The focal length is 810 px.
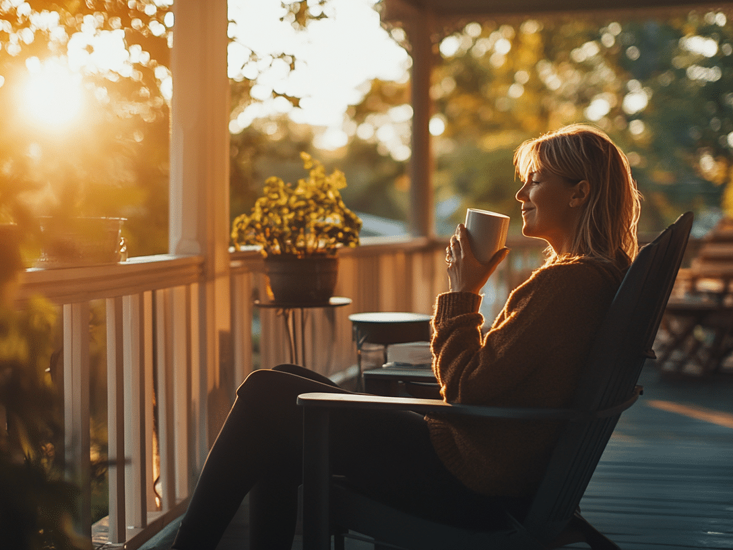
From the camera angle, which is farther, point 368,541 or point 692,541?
point 692,541

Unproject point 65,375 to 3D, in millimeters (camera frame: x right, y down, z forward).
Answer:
(-730, 244, 1975)

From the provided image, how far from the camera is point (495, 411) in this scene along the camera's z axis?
1.46 meters

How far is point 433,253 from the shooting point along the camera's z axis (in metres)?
7.22

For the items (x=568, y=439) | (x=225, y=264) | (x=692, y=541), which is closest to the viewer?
(x=568, y=439)

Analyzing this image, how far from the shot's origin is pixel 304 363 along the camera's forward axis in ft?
11.5

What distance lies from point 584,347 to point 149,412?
1436 mm

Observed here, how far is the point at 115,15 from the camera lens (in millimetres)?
3103

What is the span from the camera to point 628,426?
408 centimetres

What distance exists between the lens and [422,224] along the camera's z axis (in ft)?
22.6

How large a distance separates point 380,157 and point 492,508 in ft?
87.8

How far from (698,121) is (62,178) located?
2343cm

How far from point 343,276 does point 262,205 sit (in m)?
1.66

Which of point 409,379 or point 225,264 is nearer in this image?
point 409,379

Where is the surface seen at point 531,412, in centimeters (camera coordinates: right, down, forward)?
(30, 25, 145)

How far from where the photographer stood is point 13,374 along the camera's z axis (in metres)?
0.88

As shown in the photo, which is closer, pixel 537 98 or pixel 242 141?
pixel 242 141

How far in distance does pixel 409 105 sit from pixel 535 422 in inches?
210

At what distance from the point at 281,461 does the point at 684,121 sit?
22.7 m

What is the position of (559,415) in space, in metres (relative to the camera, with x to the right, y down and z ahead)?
(0.35, 0.25, 1.45)

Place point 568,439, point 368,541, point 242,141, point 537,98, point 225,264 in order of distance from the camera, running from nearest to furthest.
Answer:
point 568,439, point 368,541, point 225,264, point 242,141, point 537,98

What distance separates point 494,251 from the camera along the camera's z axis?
1647 mm

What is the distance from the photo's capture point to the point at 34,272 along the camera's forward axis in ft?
5.53
